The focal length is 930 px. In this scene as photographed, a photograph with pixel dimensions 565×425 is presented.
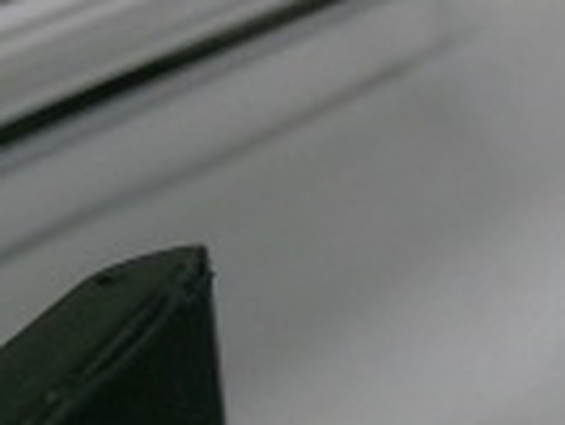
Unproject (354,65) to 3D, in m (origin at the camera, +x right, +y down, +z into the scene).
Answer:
(0.016, -0.032, 0.208)

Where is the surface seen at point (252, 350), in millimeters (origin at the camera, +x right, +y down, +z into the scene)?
(-4, 24, 167)

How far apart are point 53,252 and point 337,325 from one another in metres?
0.06

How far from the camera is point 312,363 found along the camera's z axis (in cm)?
16.3

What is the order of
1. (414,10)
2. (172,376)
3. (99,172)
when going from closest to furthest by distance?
(172,376)
(99,172)
(414,10)

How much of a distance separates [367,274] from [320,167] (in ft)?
0.09

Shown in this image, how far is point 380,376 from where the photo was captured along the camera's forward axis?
0.16 m

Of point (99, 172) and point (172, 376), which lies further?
point (99, 172)

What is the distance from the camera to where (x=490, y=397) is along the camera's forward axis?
15.4 cm

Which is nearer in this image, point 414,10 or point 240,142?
point 240,142

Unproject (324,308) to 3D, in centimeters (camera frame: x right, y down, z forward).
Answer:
(0.8, 1.7, 17.0)

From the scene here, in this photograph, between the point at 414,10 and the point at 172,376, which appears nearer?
the point at 172,376

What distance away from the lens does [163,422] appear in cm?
8.4

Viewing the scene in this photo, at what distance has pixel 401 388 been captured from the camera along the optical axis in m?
0.16

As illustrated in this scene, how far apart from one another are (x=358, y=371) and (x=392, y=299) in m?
0.02

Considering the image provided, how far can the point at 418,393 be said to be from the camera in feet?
0.52

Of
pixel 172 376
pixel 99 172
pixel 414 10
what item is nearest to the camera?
pixel 172 376

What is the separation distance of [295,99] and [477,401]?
0.08 meters

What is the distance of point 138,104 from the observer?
0.679 feet

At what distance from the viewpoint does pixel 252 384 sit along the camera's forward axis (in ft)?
0.53

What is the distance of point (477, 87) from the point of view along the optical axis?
20.0 cm

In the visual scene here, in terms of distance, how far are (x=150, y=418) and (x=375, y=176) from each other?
0.369 ft

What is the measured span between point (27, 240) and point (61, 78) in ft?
0.14
